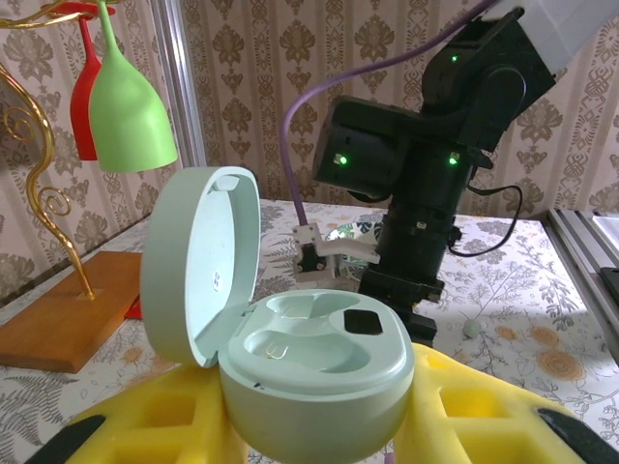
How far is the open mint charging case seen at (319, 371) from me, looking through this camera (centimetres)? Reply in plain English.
6.7 cm.

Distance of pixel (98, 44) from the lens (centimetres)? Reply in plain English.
It's roughly 60.5 cm from the lens.

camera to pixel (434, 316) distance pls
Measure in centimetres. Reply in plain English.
I'd say 43.5 cm.

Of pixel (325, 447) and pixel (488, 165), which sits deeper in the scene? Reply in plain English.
The farther one is pixel (488, 165).

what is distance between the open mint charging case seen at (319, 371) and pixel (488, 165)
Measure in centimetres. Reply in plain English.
It comes to 27.8 cm.

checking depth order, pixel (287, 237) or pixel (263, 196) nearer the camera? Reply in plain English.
Pretty sure it's pixel (287, 237).

